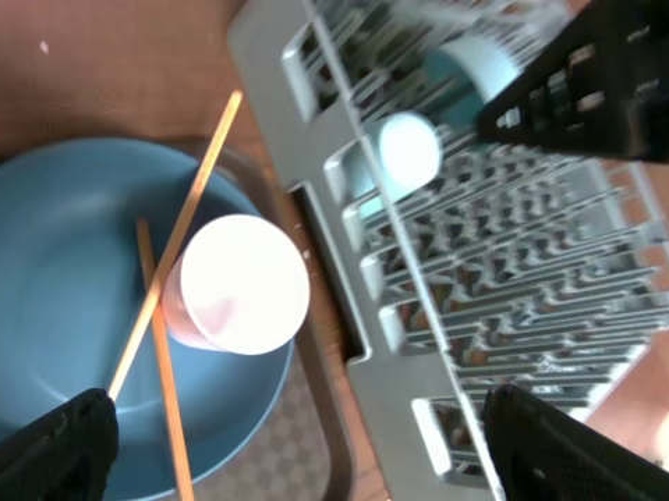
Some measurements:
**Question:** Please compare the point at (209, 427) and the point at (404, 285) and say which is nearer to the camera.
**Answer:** The point at (209, 427).

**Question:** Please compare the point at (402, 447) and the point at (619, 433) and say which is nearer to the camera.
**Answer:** The point at (402, 447).

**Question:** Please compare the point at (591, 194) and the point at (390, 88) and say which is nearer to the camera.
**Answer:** The point at (390, 88).

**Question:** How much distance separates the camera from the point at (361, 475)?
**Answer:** About 361 millimetres.

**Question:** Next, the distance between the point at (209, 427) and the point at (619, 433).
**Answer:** About 576 millimetres.

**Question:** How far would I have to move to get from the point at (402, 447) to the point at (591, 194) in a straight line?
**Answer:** About 485 millimetres.

